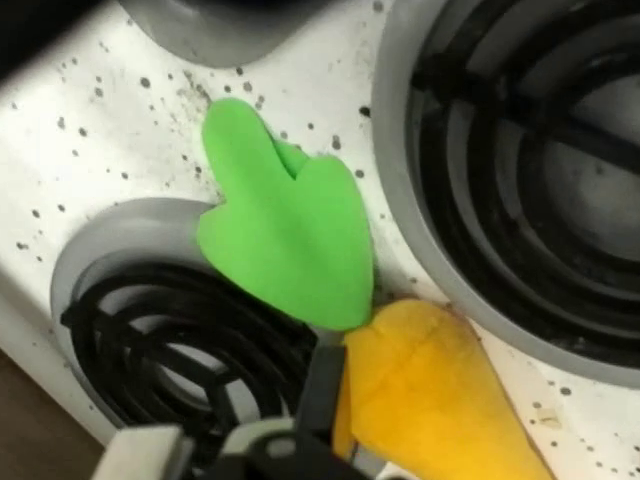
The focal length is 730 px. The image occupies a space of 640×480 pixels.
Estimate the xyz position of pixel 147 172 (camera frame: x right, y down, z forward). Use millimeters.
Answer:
(-52, -20, 239)

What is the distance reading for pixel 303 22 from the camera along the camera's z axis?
188 mm

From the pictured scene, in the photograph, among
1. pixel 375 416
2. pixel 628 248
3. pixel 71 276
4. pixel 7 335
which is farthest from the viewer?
pixel 7 335

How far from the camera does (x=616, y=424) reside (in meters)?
0.204

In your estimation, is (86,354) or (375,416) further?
(86,354)

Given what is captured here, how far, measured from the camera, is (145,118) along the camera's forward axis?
22.8 cm

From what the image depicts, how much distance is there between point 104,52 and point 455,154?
109 mm

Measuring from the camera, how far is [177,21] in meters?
0.203

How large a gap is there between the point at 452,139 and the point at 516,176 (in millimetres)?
18

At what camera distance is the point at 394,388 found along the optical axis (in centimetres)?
19.2

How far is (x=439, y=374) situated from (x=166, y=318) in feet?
0.340

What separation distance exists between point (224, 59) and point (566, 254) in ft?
0.339

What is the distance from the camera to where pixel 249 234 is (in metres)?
0.214

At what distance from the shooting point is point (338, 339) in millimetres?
218

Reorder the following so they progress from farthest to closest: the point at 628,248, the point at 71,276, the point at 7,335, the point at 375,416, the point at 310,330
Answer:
the point at 7,335 → the point at 71,276 → the point at 310,330 → the point at 375,416 → the point at 628,248

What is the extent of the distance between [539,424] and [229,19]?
0.480ft

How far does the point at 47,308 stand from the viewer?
298 millimetres

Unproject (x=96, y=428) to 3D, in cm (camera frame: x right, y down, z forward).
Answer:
(-9.6, 8.3, 33.2)

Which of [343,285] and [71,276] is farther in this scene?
[71,276]

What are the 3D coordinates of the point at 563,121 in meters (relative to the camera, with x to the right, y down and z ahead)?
(0.054, -0.026, 0.158)

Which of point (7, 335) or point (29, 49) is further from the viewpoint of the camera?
point (7, 335)

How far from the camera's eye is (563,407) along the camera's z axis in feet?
0.689
